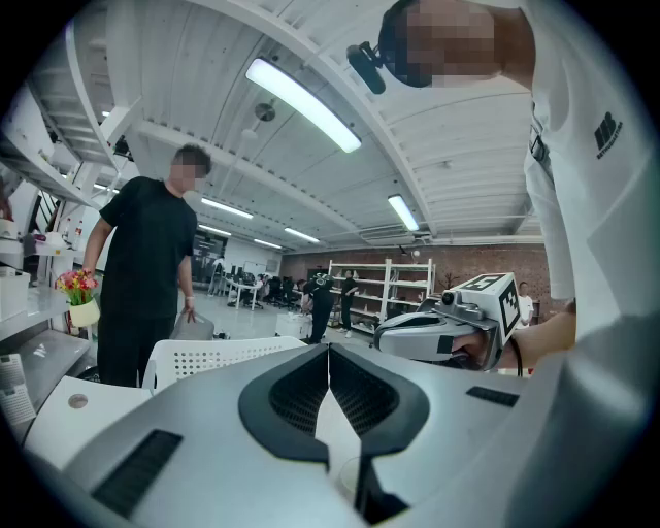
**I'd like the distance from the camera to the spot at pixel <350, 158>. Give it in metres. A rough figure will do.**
approx. 2.0 m

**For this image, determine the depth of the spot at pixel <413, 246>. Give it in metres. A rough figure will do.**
approx. 4.1 m

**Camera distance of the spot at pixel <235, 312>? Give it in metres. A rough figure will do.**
approx. 3.7 m

